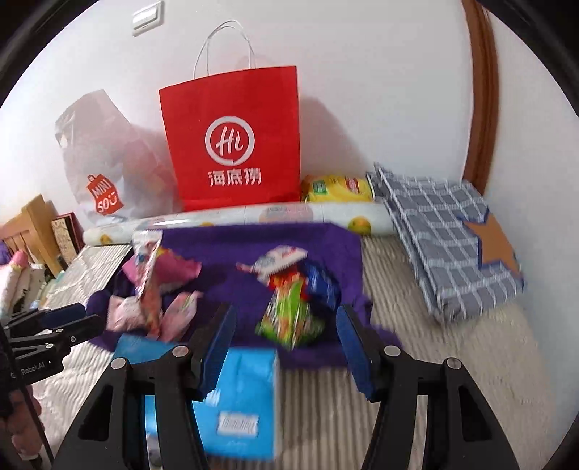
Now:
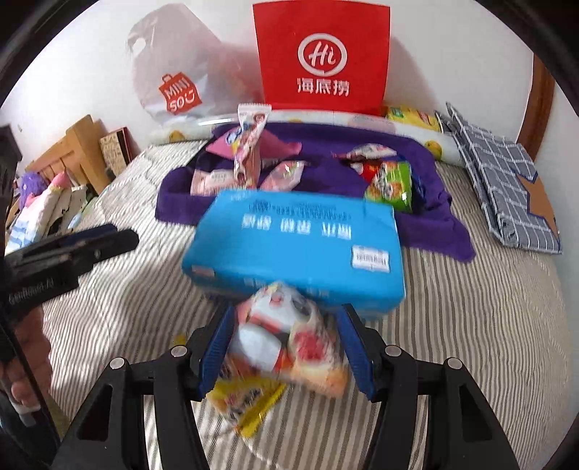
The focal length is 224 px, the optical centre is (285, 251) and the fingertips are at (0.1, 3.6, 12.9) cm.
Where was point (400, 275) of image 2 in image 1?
[269, 436]
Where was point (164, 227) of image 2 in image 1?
[94, 350]
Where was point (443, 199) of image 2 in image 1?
[359, 306]
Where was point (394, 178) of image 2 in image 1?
[283, 312]
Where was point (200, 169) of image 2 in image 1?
[117, 293]
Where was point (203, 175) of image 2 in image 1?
[119, 301]
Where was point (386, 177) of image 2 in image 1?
[276, 308]
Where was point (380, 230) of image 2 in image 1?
[252, 389]
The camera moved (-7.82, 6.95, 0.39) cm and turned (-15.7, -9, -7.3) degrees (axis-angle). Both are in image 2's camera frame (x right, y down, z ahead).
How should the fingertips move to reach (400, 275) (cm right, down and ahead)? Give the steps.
Same point in image 1: (269, 436)
Lens distortion: too large to triangulate
Depth ≈ 13.0 cm
Right of the camera ≈ 7.4 cm
Down from the camera ≈ 1.5 cm
From the fingertips = (right, down, depth) - fingertips = (7.4, 1.5, 13.0) - (0.1, 3.6, 12.9) = (7.3, -2.1, 0.1) cm
Is that point where the fingertips would close? no
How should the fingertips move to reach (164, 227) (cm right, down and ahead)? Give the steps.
Same point in image 1: (94, 350)
Lens distortion: too large to triangulate
Depth ≈ 25.0 cm
Right of the camera ≈ -15.3 cm
Down from the camera ≈ -3.0 cm
From the fingertips = (right, down, depth) - fingertips = (-15.3, -3.0, 25.0) - (0.1, 3.6, 12.9) = (-15.4, -6.6, 12.1) cm
Is that point where the fingertips would close? no
